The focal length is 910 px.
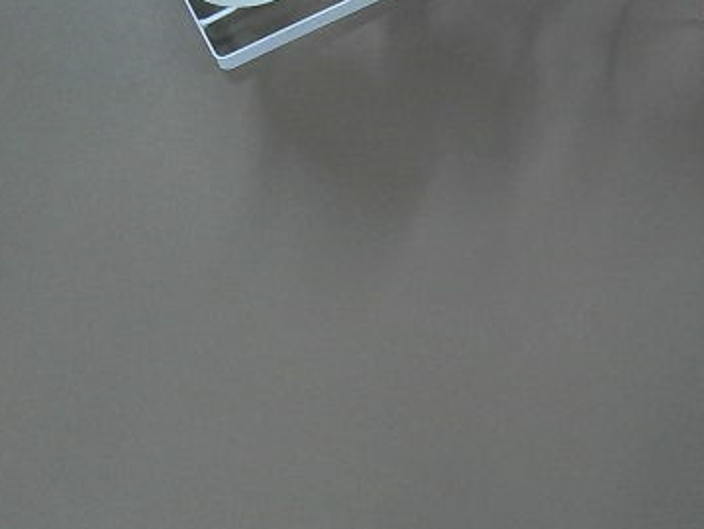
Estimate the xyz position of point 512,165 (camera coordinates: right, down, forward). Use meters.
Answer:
(0.087, -0.054, 0.490)

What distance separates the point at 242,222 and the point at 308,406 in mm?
105

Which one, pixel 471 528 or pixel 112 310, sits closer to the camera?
pixel 471 528

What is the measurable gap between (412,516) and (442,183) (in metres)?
0.175

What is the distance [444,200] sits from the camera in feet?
1.605

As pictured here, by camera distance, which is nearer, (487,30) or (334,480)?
(334,480)

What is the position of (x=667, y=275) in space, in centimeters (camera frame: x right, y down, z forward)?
(16.7, 0.6, 47.0)

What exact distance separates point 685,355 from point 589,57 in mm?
174

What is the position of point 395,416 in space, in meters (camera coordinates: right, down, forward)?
(0.022, 0.078, 0.466)

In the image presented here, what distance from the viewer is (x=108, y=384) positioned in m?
0.483

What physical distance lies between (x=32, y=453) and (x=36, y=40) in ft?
0.736

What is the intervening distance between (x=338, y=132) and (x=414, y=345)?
0.125 metres

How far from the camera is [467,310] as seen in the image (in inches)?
18.70

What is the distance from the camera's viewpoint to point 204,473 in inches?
18.44

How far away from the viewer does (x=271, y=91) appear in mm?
511

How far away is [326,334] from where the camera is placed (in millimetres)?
479

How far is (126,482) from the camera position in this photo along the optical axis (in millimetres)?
471

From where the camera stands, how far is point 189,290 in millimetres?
490

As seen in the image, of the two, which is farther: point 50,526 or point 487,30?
point 487,30

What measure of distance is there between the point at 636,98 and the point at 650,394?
16.4cm

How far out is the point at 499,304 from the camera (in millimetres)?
474
